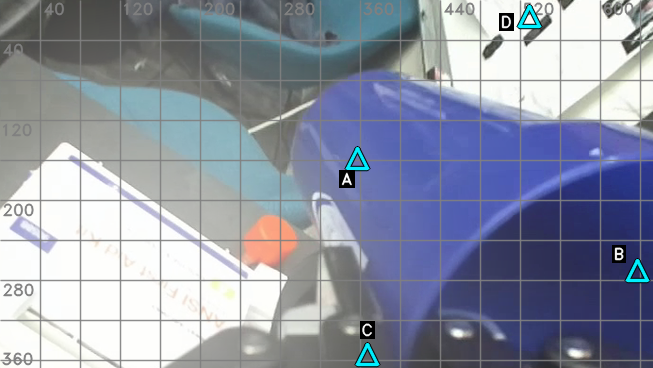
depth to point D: 1199 mm.
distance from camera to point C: 118 mm.
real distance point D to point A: 1091 mm.
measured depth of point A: 190 mm.
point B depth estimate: 199 mm.
